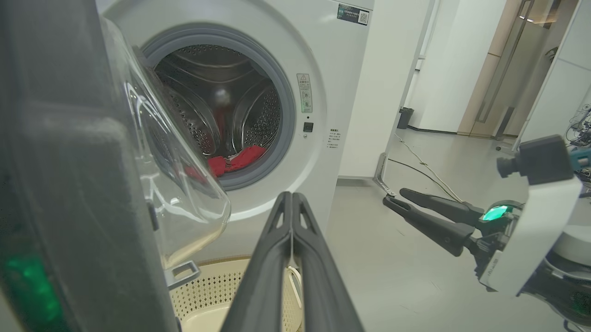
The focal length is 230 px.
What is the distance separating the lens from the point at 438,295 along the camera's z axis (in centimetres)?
66.7

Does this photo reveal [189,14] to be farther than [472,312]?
No

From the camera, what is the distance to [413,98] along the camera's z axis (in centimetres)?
326.4

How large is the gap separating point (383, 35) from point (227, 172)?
898 millimetres

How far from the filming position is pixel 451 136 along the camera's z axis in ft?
10.456

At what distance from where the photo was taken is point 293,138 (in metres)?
0.502

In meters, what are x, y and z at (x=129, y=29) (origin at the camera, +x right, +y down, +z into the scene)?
(-0.268, -0.215, 0.353)

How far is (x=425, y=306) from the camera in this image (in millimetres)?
624

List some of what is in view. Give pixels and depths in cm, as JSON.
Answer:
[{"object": "drum", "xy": [221, 92], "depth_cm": 70.5}]

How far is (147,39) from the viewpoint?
0.365 m

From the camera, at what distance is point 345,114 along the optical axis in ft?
1.600

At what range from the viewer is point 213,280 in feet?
1.696

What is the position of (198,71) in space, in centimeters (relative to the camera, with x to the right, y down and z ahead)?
(-28.3, -26.8, 66.0)

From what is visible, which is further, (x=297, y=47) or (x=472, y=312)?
(x=472, y=312)

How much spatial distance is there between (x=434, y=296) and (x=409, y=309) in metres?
0.114

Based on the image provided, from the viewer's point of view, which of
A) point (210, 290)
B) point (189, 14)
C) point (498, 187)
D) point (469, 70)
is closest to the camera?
point (189, 14)

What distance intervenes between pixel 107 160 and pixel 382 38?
114.1 cm

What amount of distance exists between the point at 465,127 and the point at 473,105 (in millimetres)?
308
